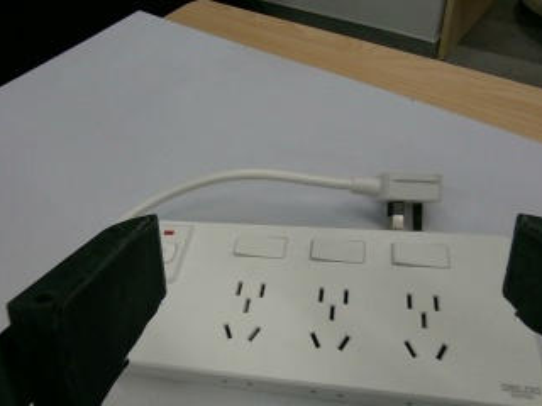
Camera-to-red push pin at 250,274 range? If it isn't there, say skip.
skip
Estimate, in the real 3D scene, the distance from the strip at 332,312 to the spot at pixel 336,186. If it isn't there, say skip.
About 0.078 meters
So how far away from us is the spot at pixel 297,374 in this picture?
About 0.166 meters
